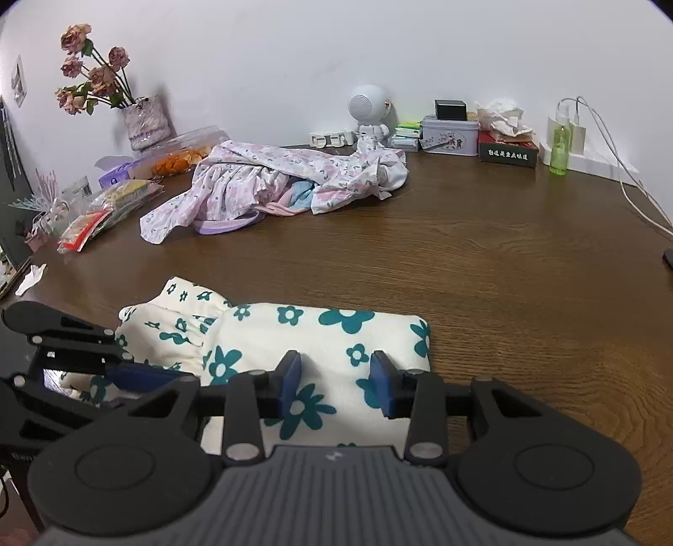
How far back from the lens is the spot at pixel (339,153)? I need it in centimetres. about 59.4 cm
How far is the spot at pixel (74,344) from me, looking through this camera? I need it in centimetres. about 13.9 cm
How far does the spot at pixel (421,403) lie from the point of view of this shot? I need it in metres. about 0.078 m
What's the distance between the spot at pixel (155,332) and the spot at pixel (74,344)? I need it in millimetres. about 84 mm
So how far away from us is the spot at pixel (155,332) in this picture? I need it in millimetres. about 222 mm
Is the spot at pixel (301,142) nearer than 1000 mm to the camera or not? yes
